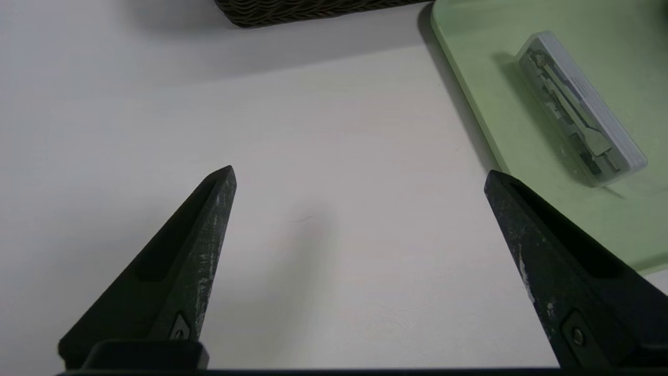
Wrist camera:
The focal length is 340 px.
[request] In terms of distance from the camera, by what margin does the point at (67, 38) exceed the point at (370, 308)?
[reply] Approx. 2.8 inches.
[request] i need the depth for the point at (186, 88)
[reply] Approx. 10.5 inches.
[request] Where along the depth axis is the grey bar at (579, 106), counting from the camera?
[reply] Approx. 9.4 inches.
